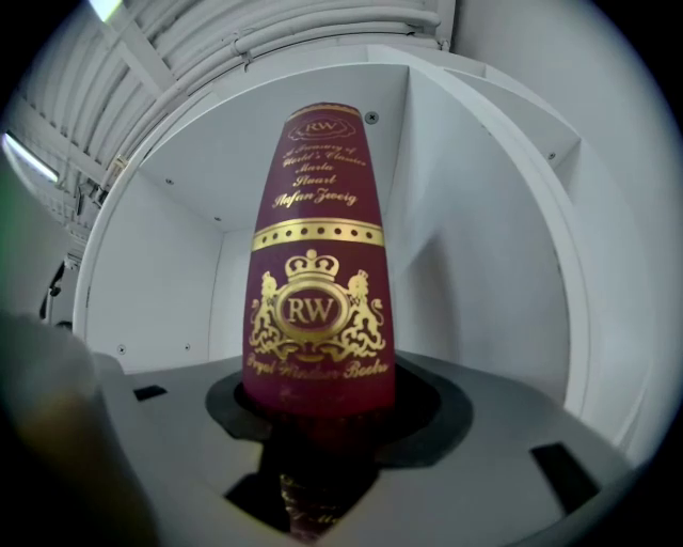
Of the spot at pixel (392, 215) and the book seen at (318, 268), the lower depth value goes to the book seen at (318, 268).
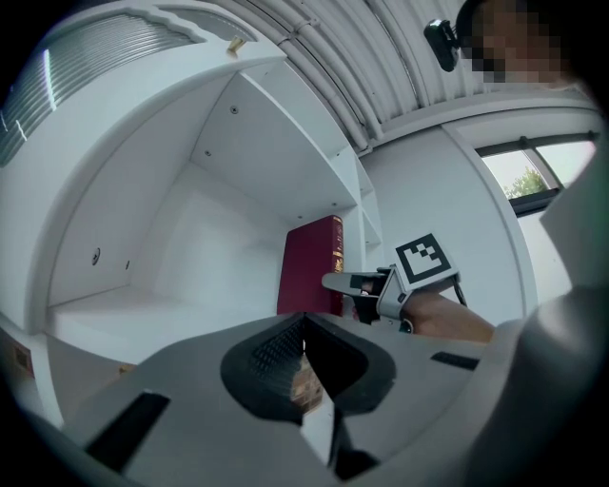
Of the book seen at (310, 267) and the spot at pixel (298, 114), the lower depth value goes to the book seen at (310, 267).
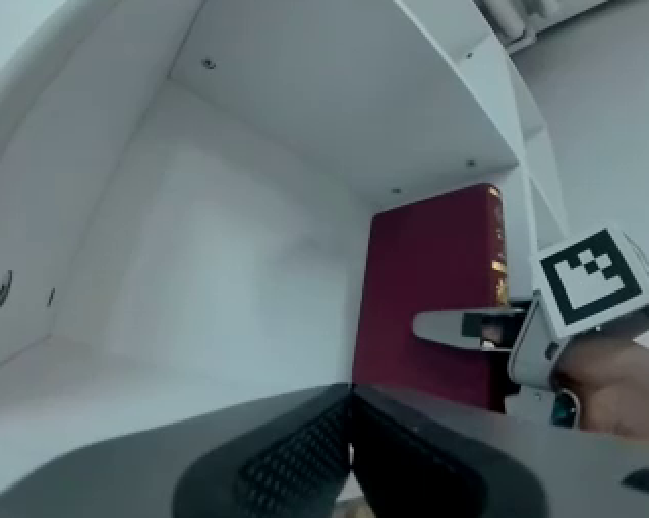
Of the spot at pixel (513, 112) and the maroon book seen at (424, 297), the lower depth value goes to the maroon book seen at (424, 297).
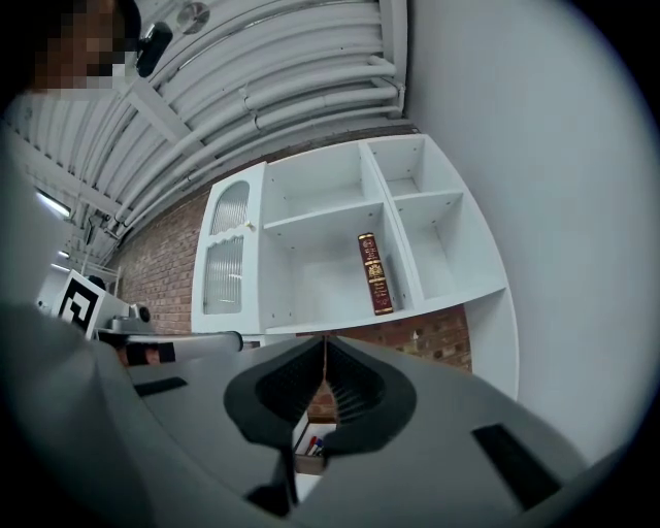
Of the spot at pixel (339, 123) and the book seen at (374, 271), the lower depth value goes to the book seen at (374, 271).
